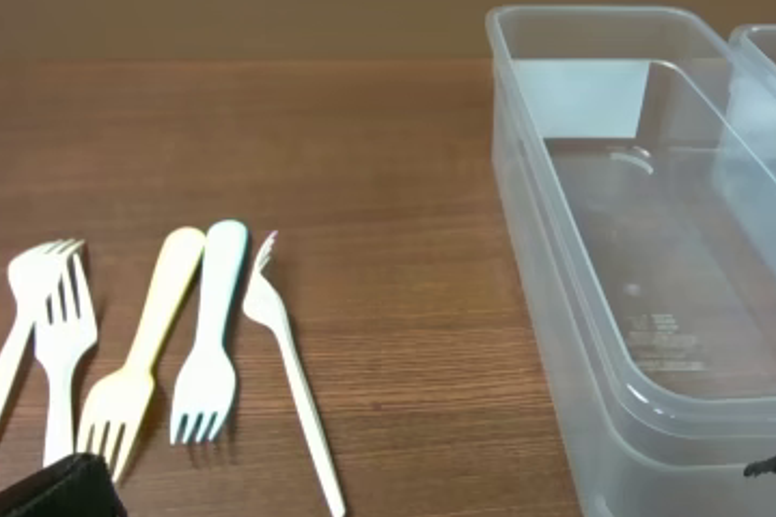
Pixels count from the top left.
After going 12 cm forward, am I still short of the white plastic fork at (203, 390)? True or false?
True
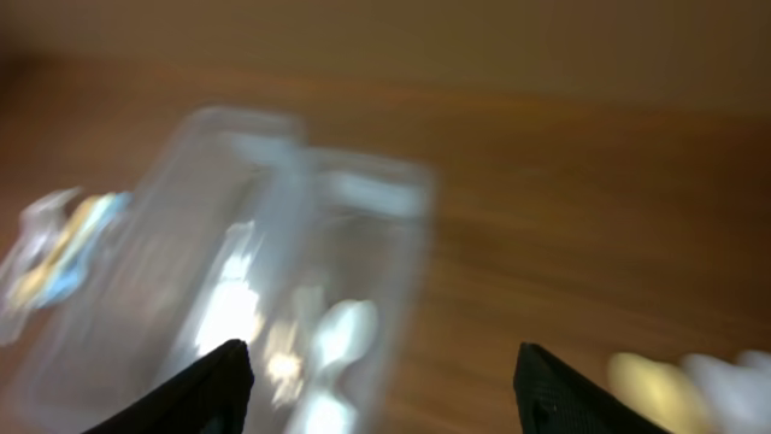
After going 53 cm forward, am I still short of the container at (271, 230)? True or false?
False
